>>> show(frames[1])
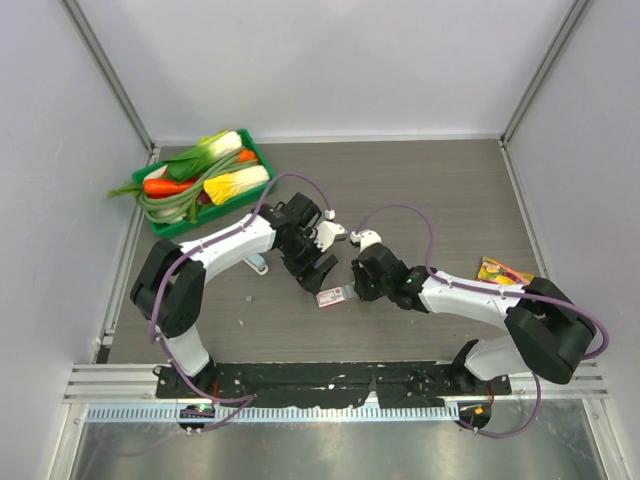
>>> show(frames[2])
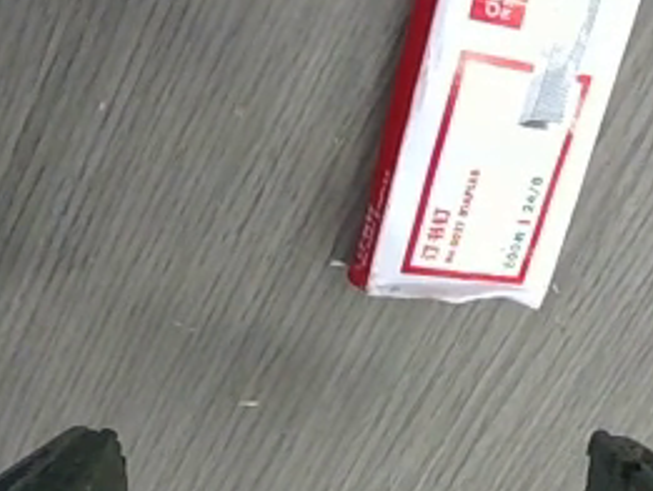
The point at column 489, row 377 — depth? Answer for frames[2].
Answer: 0.215 m
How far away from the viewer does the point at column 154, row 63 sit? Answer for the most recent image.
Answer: 0.171 m
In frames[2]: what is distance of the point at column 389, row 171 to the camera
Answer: 0.181 m
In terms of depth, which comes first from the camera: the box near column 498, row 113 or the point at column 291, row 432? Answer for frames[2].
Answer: the box near column 498, row 113
